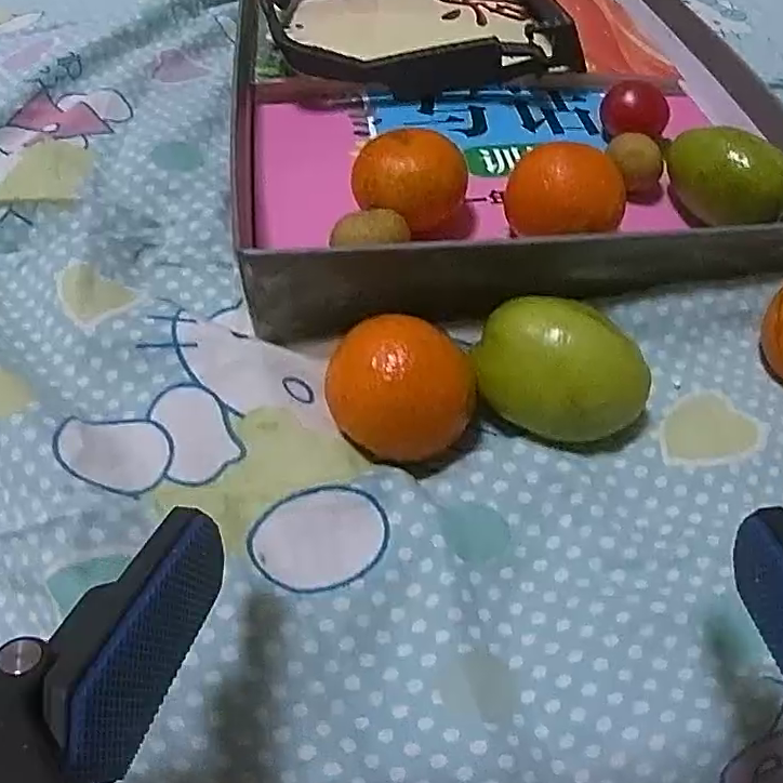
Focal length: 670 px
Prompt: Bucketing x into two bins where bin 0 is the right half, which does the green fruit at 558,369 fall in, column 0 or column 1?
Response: column 0

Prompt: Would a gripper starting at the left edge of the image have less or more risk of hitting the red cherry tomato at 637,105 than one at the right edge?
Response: less

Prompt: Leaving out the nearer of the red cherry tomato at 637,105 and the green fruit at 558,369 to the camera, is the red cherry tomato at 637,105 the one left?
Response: yes

